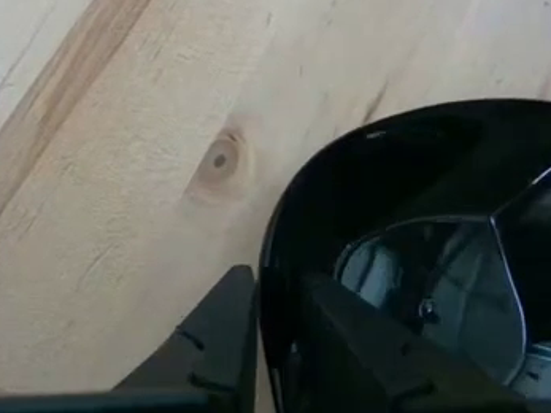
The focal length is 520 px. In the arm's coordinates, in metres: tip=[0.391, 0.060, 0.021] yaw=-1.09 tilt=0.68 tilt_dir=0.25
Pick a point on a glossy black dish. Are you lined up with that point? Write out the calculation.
Glossy black dish: at (488, 261)
Spot straight below the gripper: (285, 291)
Offset right in the picture ≈ 0.043 m
Offset up in the picture ≈ 0.006 m
Picture right, in the arm's axes = (cos(yaw), sin(yaw)) = (cos(-1.09), sin(-1.09)) = (0.462, -0.887)
Picture up, in the arm's axes = (-sin(yaw), cos(yaw)) = (0.887, 0.462)
Move = offset right * picture right + offset up * picture up = 0.043 * (0.462, -0.887) + 0.006 * (0.887, 0.462) = (0.025, -0.035) m
Target = tip + move = (0.391, 0.060) + (0.025, -0.035) = (0.416, 0.025) m
Length of the move = sqrt(0.025^2 + (-0.035)^2) = 0.043 m
Lined up (within 0.02 m)? 0.043 >= 0.02, so no
